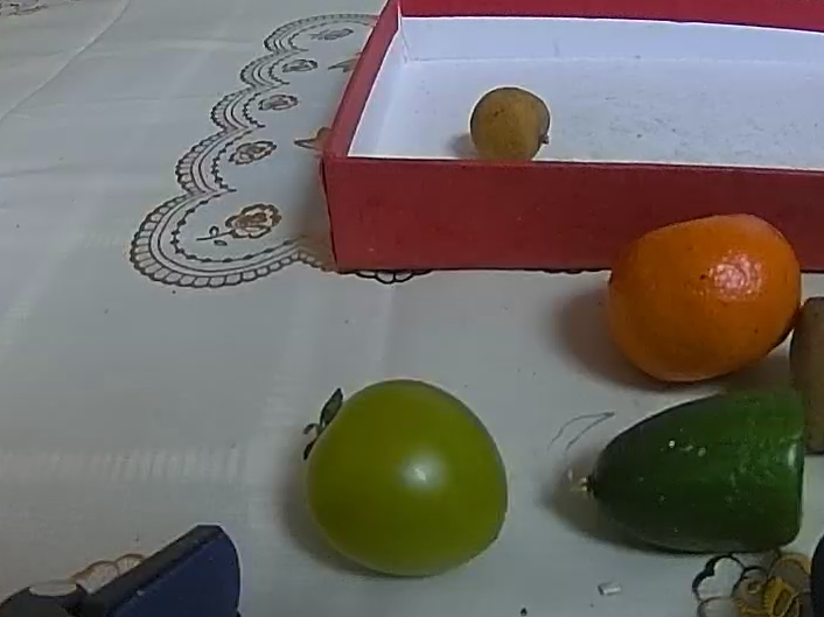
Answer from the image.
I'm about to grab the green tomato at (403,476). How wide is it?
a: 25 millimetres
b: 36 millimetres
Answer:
b
